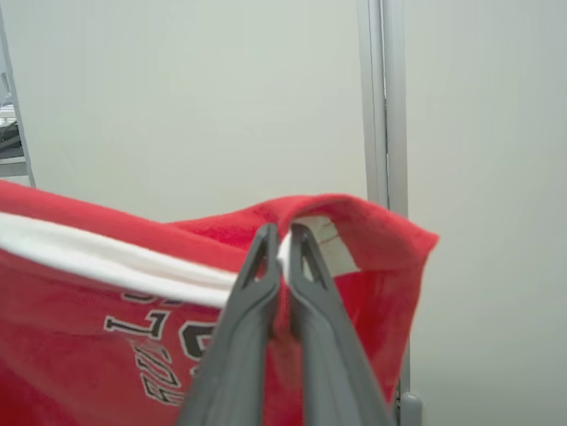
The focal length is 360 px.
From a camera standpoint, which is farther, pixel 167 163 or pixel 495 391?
pixel 167 163

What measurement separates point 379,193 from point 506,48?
284 mm

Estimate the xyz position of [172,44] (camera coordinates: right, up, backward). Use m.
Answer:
(-0.220, 0.335, -0.715)

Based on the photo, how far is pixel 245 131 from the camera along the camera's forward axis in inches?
27.59

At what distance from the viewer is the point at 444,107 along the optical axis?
564 millimetres

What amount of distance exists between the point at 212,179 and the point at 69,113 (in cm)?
42.6

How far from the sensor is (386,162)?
61.6 centimetres

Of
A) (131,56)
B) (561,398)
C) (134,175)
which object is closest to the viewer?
(561,398)

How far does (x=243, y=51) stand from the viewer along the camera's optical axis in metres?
0.660

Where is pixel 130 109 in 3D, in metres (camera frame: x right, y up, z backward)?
(-0.338, 0.230, -0.799)

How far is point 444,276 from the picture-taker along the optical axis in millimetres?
623

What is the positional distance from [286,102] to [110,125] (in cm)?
44.6

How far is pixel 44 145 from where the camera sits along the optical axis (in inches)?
37.10

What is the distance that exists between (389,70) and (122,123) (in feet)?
1.931

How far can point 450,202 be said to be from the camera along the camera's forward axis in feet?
1.947

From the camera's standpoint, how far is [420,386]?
0.687 metres

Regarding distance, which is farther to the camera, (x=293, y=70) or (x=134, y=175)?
(x=134, y=175)

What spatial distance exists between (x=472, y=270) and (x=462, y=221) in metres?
0.088

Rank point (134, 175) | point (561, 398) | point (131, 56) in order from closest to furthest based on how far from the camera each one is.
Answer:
point (561, 398) < point (131, 56) < point (134, 175)

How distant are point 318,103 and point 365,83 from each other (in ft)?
0.285

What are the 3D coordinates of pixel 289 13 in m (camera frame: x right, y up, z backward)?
(0.010, 0.339, -0.609)

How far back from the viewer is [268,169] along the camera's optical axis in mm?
703

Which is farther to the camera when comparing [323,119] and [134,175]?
[134,175]
